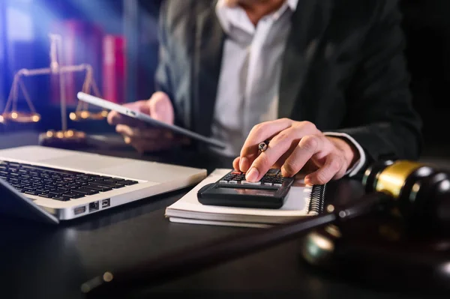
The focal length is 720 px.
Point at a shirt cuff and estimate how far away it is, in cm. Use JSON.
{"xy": [359, 150], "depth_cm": 89.6}
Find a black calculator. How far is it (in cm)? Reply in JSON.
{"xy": [247, 191], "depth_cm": 70.0}
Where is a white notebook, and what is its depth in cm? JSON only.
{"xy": [245, 215], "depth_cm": 66.6}
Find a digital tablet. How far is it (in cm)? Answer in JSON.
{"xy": [145, 118], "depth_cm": 89.1}
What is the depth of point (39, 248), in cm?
63.2
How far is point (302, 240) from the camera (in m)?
0.593
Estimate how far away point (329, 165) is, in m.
0.800
